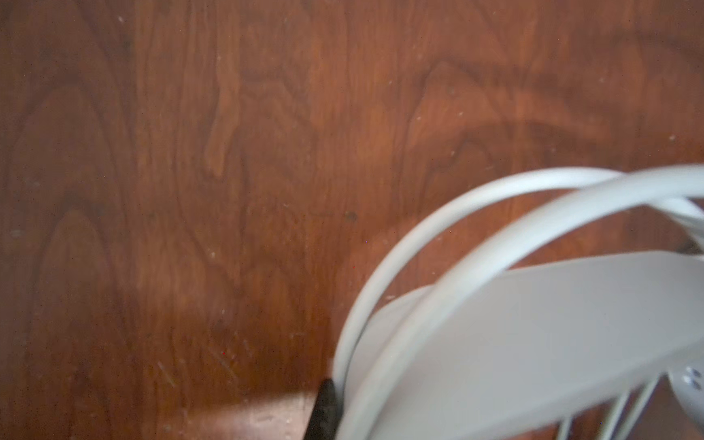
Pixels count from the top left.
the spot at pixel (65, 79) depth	0.09 m
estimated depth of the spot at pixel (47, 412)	0.09 m
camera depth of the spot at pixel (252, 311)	0.10 m
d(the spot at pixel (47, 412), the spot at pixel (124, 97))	0.11 m
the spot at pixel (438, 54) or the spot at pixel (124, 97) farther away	The spot at pixel (438, 54)
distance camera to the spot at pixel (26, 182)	0.09 m
